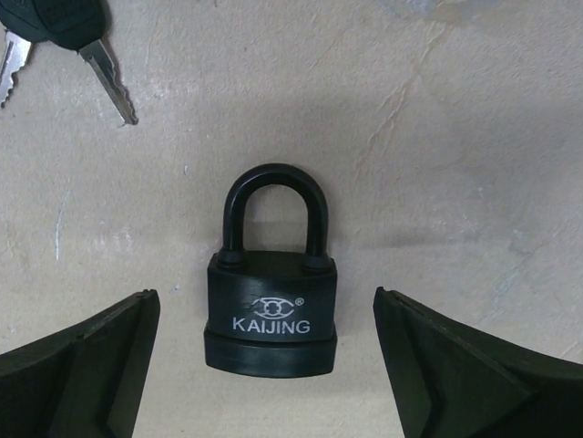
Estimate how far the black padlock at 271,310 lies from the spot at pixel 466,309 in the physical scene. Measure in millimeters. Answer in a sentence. It comes to 96 mm.
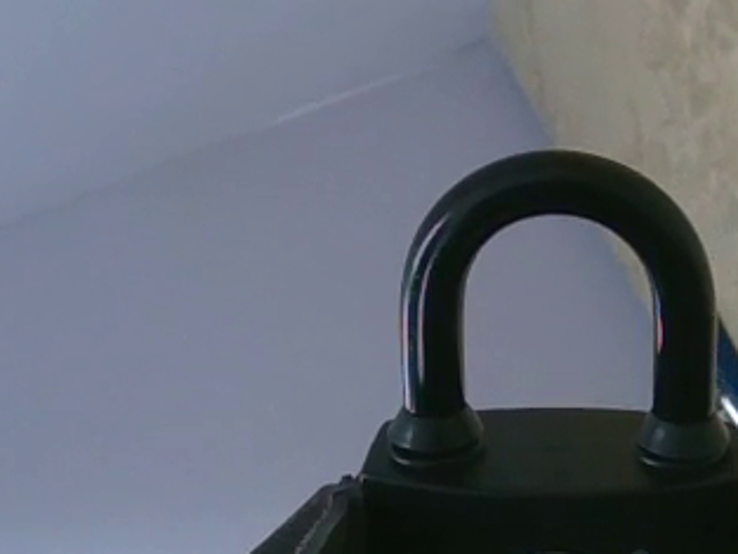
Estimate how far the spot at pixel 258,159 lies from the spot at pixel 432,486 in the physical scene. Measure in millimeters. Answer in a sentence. It comes to 844 mm.
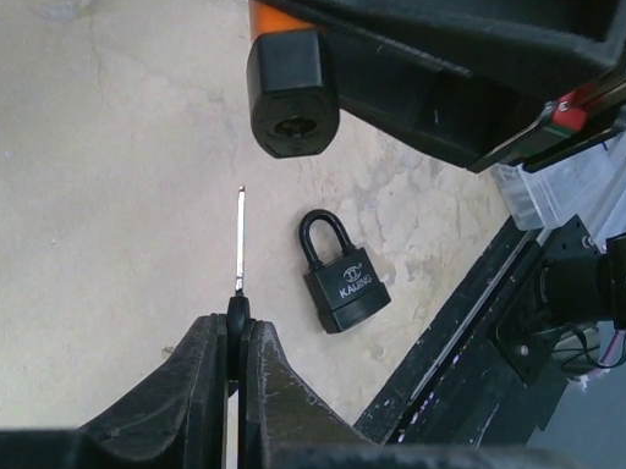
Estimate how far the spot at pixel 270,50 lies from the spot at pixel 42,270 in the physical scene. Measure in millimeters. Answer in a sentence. It comes to 235 mm.
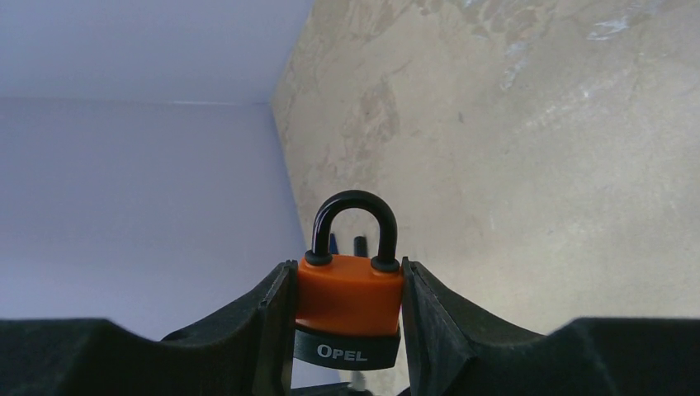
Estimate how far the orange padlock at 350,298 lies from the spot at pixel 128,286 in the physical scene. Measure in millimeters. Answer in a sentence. It comes to 631 mm.
